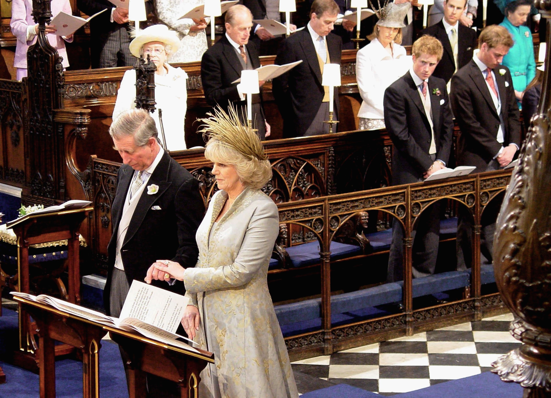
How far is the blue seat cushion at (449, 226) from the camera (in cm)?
1325.0
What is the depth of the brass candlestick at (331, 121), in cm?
1295.3
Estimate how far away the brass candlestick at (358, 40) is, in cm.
1589.1
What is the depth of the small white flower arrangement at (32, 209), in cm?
1089.1
